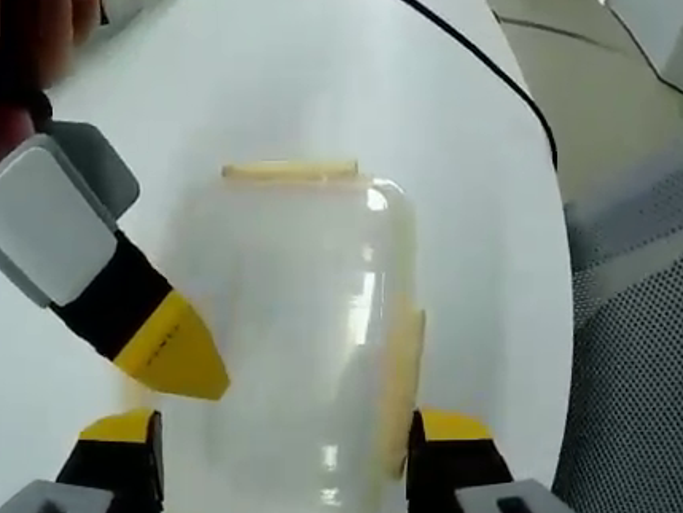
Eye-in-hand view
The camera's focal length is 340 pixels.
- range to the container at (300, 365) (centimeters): 18.7
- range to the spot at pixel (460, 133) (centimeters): 22.4
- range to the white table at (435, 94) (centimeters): 23.8
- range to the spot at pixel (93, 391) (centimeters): 19.3
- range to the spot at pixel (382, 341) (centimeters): 18.7
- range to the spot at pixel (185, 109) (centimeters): 26.8
